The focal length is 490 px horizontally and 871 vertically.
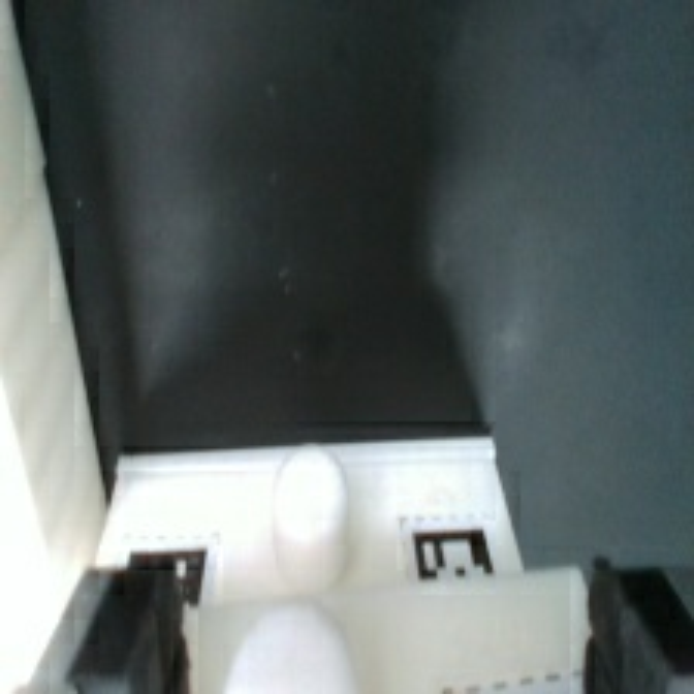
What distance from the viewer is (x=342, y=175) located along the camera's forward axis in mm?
123

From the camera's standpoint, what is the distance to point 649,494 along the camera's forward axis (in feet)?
0.551

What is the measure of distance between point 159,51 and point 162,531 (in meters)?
0.062

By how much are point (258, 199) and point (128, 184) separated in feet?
0.102

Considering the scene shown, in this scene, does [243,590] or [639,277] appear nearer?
[243,590]

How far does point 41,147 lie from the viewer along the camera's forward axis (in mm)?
115

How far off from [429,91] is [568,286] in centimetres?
5.4

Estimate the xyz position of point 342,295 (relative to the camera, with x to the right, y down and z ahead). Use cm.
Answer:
(-0.3, -0.7, 13.4)

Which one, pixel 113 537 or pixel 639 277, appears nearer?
pixel 113 537

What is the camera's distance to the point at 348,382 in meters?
0.144

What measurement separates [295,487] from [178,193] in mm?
53

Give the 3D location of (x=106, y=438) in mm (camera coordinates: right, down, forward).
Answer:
(-72, 16, 143)

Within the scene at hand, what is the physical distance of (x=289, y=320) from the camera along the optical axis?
0.444 feet

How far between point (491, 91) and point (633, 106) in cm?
3.7

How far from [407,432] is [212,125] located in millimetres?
76

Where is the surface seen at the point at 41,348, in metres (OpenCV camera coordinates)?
(-0.073, 0.001, 0.115)

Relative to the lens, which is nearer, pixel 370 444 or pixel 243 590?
pixel 243 590

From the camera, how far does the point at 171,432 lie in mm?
145

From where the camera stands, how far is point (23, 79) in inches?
4.27

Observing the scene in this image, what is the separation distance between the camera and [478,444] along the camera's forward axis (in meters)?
0.153

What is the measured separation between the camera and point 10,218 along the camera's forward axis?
103 millimetres
